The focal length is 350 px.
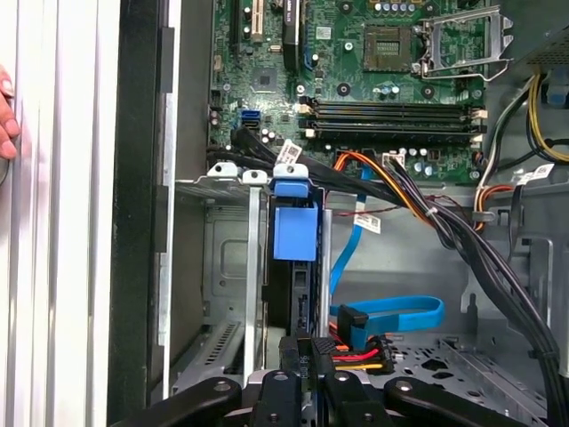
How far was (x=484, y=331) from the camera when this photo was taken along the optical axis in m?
0.308

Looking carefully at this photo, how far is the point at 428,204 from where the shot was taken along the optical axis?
0.851ft

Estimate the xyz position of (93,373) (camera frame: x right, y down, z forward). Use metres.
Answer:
(-0.187, 0.153, 0.345)

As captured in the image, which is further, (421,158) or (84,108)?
(84,108)

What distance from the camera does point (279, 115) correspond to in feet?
1.048

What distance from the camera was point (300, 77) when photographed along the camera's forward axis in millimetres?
320

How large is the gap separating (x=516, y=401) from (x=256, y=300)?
169mm

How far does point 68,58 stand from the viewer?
13.70 inches

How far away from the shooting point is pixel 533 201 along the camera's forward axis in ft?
0.800

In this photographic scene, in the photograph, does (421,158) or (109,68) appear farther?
(109,68)

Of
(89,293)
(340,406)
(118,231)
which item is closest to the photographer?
(340,406)

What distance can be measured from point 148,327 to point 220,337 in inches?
4.89

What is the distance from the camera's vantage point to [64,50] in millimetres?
348

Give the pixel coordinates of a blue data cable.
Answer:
(390,312)

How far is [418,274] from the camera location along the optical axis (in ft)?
1.094

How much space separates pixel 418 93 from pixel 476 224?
12.7cm

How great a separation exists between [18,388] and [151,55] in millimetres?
366

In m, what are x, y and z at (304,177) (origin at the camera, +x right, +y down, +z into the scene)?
(0.011, -0.021, 0.177)
